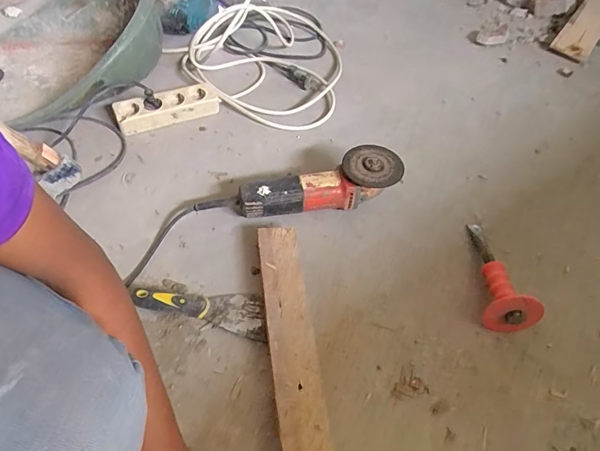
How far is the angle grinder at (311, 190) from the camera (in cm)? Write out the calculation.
Endpoints: (241, 215), (402, 161)
Physical size ~ 28.8 cm
Apparent size = sqrt((402 - 241)**2 + (215 - 161)**2) = 170 px
Focal length ~ 390 px
Distance from the camera = focal length * physical size / apparent size = 390 * 28.8 / 170 = 66.1 cm
